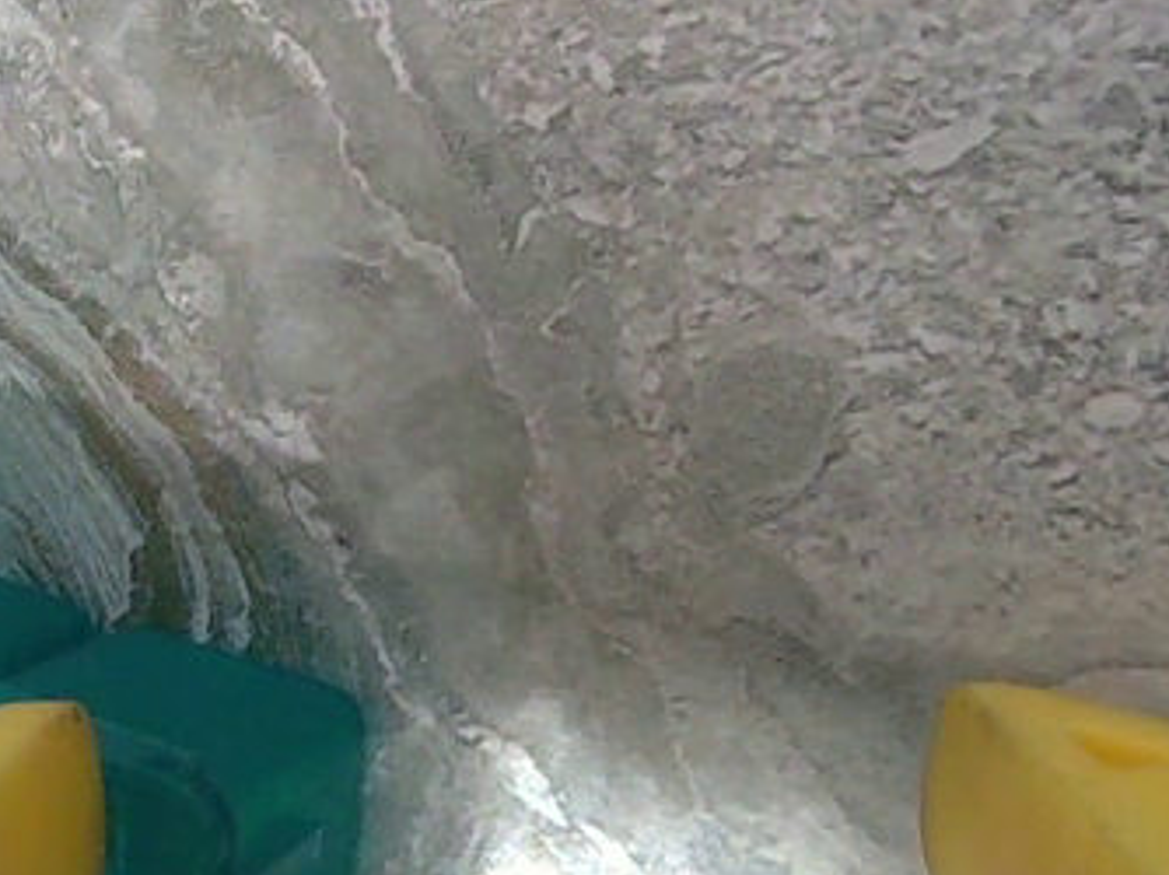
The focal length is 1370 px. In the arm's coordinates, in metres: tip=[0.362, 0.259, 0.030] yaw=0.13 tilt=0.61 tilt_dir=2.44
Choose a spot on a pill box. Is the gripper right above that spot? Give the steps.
Pill box: at (218, 803)
Going straight down, the gripper lands at: (589, 700)
Error right in the image ≈ -0.018 m
Error up in the image ≈ -0.003 m
Image right, in the arm's axes = (cos(yaw), sin(yaw)) = (cos(0.13), sin(0.13)) = (0.992, 0.130)
Image up, in the arm's axes = (-sin(yaw), cos(yaw)) = (-0.130, 0.992)
Move = error right × image right + error up × image up = -0.018 × (0.992, 0.130) + (-0.003) × (-0.130, 0.992) = (-0.017, -0.005) m
New position = tip + move = (0.362, 0.259) + (-0.017, -0.005) = (0.345, 0.254) m
Distance to move = √((-0.017)² + (-0.005)²) = 0.018 m
Lined up (within 0.02 m)? 0.018 < 0.02, so yes
